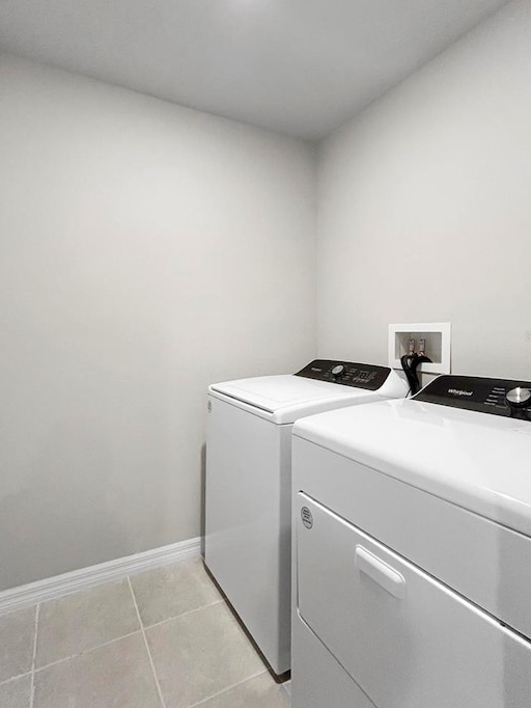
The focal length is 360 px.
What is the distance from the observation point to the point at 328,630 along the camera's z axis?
3.05 feet

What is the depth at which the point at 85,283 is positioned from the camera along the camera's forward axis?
1.52 m

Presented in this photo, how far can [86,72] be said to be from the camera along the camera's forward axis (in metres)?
1.46

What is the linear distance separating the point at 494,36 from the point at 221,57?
99cm

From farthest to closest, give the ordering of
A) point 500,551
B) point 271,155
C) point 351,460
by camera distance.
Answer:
point 271,155 > point 351,460 > point 500,551

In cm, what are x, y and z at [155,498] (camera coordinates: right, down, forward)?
(-53, 68, 174)

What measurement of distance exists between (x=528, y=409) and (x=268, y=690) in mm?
1148

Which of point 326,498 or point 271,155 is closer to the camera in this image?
point 326,498

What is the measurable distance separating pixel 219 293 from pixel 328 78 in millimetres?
1080

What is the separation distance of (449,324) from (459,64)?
0.98 metres

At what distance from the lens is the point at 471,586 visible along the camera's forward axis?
595 mm

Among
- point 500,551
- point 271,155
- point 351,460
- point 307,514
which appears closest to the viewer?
point 500,551

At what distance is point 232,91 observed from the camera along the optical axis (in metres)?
1.62

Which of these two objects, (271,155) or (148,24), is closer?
(148,24)

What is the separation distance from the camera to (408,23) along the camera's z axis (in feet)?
4.21

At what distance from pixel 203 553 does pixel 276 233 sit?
1722mm

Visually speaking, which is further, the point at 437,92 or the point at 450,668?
the point at 437,92

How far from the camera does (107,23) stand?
4.00 feet

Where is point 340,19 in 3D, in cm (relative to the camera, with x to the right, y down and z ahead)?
(27, -120, 126)

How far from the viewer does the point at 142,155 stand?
63.7 inches

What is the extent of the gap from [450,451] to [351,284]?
4.31ft

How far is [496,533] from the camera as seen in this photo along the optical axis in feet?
1.82

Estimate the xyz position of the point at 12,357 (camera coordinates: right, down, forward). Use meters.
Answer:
(-1.02, 0.01, 1.40)
